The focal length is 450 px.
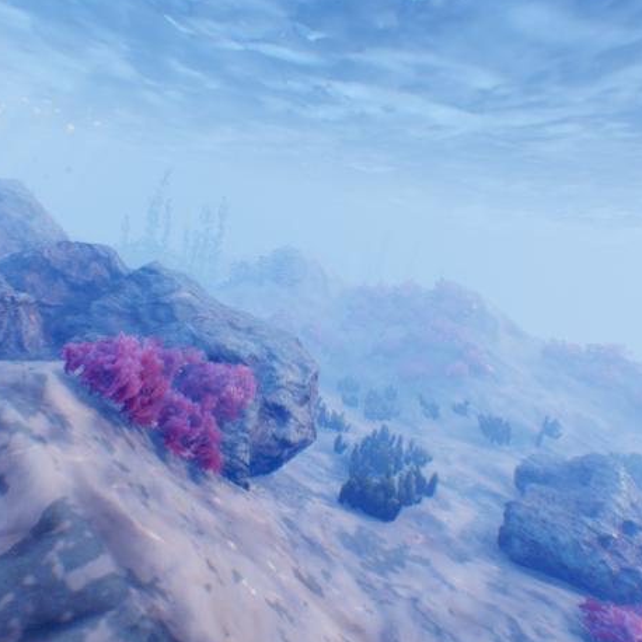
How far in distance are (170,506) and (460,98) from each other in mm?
20922

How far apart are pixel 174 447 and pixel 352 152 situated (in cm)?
3249

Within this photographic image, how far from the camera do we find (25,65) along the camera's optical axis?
2627 cm

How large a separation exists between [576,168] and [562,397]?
16387 millimetres

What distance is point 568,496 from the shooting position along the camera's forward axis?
9738 millimetres

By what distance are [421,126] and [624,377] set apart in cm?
1597

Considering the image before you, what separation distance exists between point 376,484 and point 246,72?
65.9 feet

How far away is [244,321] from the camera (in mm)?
10481

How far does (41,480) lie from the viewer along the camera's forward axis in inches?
127

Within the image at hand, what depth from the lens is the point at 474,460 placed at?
13973 mm

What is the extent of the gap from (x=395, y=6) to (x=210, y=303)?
10851 millimetres

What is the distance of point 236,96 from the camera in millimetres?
25128

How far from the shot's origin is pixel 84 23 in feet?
60.4

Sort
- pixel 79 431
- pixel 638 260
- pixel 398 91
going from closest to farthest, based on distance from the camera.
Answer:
pixel 79 431 < pixel 398 91 < pixel 638 260

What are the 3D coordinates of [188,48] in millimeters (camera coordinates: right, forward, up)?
(-6009, 19287, 12326)

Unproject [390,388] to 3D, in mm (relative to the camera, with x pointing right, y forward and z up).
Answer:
(2863, 19286, -2807)

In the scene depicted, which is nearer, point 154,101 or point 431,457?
point 431,457

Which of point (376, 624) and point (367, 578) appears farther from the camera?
point (367, 578)

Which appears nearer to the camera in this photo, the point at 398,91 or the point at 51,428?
the point at 51,428

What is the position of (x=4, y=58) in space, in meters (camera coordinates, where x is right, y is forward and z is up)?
(-19.34, 25.56, 16.08)

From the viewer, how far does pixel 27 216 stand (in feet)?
44.9

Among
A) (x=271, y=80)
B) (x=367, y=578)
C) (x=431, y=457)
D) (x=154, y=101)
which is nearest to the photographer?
(x=367, y=578)

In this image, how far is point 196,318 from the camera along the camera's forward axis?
9.26 meters
